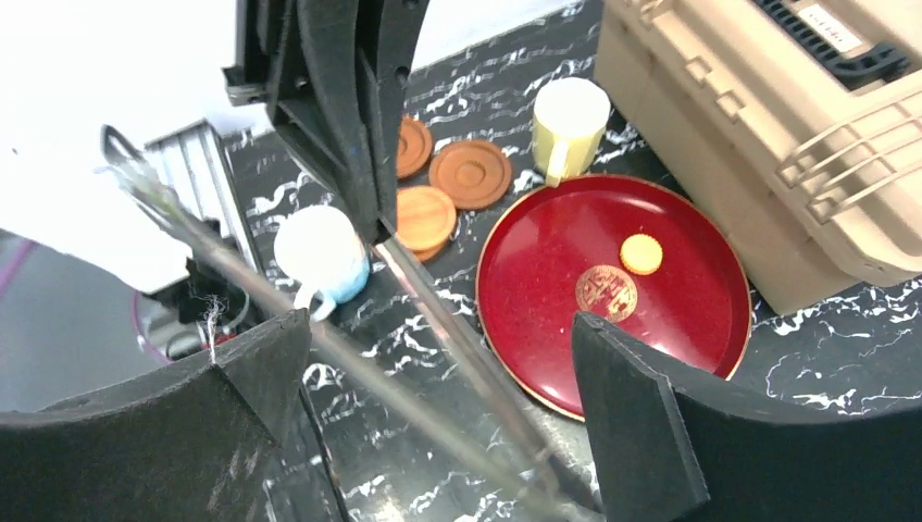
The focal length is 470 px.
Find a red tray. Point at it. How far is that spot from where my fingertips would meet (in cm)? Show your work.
Where the fingertips would meet: at (436, 321), depth ≈ 14.9 cm
Red tray: at (683, 307), depth ≈ 53.7 cm
Ahead = object depth − fingertip depth = 53.7 − 14.9 = 38.8 cm
Right of the fingertips ≈ 26.1 cm
Down from the fingertips ≈ 3.0 cm
Total distance = √(ahead² + right² + down²) = √(38.8² + 26.1² + 3.0²) = 46.9 cm
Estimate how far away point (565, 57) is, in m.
0.708
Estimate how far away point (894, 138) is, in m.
0.363
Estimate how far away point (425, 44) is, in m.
0.740
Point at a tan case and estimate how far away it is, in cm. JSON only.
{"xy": [788, 151], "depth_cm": 39.8}
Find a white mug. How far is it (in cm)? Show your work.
Position in the image: (321, 255)
Opposite edges: (297, 211), (343, 302)
Span in the image = √((343 − 297)² + (302 − 211)²) = 102 px
True span ≈ 11.6 cm
Depth = focal length × true span / span in the image = 470 × 11.6 / 102 = 53.5 cm
